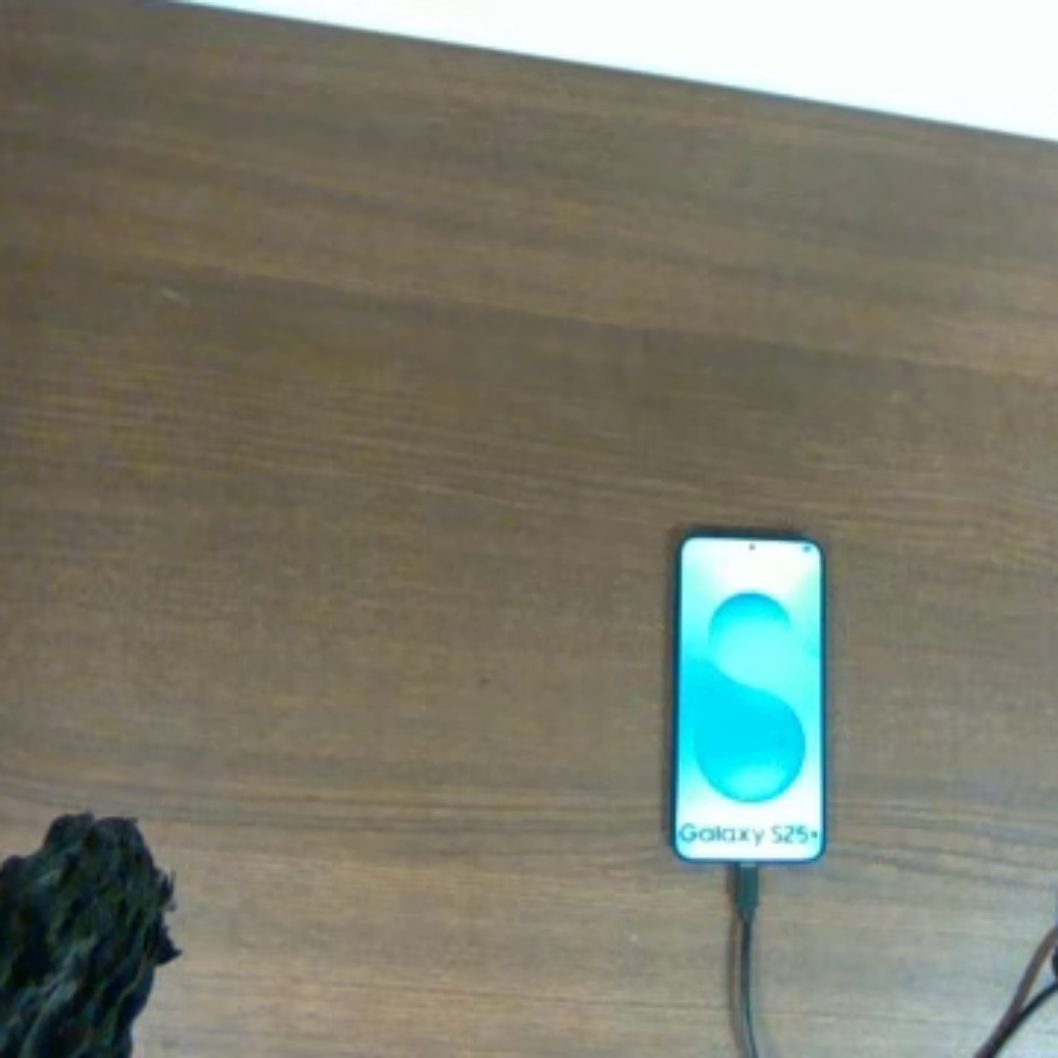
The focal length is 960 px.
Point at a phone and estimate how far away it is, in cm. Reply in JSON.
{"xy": [747, 615], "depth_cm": 47.9}
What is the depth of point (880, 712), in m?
0.488
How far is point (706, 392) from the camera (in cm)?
50.6
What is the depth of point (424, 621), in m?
0.467
